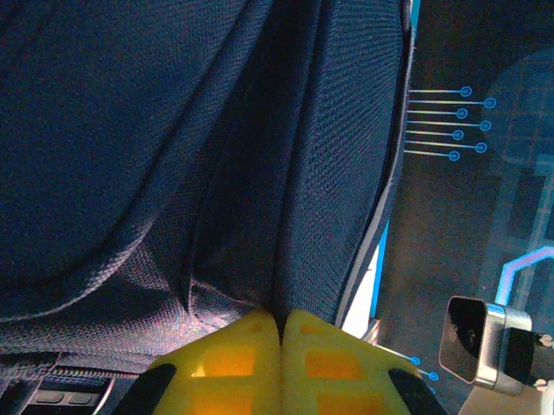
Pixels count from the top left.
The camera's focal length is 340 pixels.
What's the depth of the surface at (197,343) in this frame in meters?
~0.071 metres

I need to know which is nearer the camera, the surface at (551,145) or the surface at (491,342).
the surface at (491,342)

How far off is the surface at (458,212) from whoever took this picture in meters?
~0.617 metres

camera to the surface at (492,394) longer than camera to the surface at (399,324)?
no

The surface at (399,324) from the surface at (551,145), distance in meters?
~0.432 metres

